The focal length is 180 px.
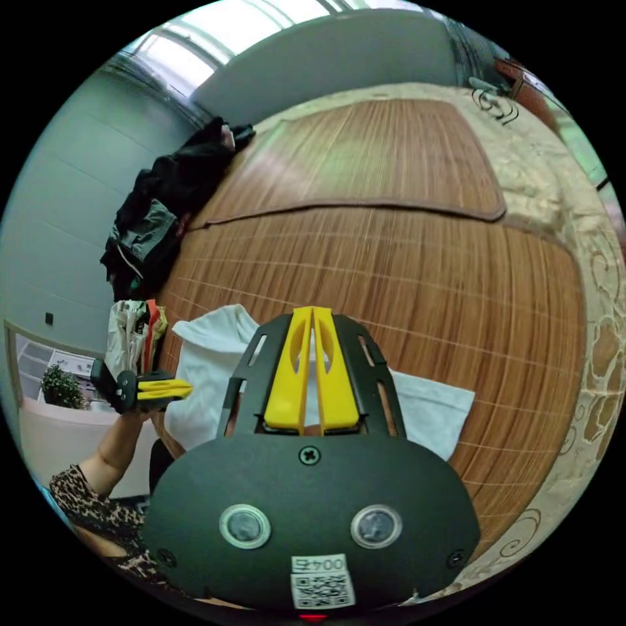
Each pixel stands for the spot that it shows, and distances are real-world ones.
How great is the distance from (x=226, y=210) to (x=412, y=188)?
0.568m

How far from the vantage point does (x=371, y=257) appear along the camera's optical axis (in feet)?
0.900

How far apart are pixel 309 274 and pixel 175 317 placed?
21.01 inches

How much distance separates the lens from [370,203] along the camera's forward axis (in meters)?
0.292

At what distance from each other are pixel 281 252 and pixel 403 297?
25.0 centimetres

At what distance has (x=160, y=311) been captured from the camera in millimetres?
572

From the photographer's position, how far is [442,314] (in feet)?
0.700

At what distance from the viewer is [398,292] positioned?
9.69 inches

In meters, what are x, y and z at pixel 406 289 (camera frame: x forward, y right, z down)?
(0.242, 0.132, -0.039)

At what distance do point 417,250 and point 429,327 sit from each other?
120 millimetres

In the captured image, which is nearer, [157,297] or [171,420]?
[171,420]

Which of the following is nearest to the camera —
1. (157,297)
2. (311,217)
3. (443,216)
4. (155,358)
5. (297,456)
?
(297,456)

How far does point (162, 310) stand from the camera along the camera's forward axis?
0.581 meters

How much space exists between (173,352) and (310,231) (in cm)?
56.0

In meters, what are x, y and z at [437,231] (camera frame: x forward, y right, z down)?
(0.234, 0.195, -0.136)

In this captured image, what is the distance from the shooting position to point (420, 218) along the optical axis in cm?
24.9

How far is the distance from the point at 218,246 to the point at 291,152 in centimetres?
39.5

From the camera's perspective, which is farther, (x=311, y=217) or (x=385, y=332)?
(x=311, y=217)

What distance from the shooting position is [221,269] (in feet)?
1.463

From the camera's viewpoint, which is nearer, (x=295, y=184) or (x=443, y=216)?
(x=443, y=216)

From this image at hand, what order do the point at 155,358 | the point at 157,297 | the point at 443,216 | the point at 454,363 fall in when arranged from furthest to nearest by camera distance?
the point at 157,297 > the point at 155,358 > the point at 443,216 > the point at 454,363

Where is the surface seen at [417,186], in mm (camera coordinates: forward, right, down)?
(258, 191, -242)

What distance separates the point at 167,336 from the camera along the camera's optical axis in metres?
0.536
